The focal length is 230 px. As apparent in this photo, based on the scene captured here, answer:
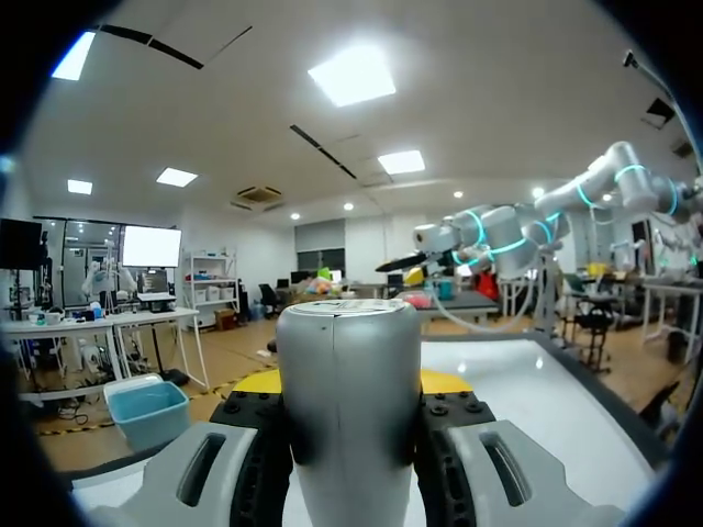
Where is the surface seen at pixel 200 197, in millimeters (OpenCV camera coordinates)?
(-2973, -1421, 3534)

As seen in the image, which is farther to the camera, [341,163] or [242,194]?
[242,194]

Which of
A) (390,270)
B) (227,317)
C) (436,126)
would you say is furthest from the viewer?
(227,317)

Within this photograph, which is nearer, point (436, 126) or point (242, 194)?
point (436, 126)

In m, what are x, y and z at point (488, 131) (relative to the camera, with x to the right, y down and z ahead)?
(1.583, -1.697, 2.098)

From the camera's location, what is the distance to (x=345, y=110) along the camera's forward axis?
6.376ft

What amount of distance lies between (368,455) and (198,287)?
4.91 meters

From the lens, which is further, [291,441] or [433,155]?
[433,155]

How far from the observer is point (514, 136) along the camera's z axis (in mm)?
2069

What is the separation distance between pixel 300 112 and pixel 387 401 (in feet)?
8.34

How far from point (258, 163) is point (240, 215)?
8.065 feet

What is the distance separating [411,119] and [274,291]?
4769 mm

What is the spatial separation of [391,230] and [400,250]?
1.695 feet

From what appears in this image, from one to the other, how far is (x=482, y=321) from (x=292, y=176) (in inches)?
130.43

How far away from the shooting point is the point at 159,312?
4.627 feet

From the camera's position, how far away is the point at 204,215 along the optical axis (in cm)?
409.1

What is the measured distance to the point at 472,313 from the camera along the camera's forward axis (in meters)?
1.39

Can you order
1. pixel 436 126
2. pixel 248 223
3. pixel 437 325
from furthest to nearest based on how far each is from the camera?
pixel 248 223, pixel 437 325, pixel 436 126

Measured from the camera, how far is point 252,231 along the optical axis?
5.14 metres

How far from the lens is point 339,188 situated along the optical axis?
4.03 meters

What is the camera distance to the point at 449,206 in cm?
478.2

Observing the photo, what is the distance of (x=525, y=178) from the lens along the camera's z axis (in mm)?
3124

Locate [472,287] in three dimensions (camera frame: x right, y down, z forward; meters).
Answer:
(2.263, 0.301, 4.148)
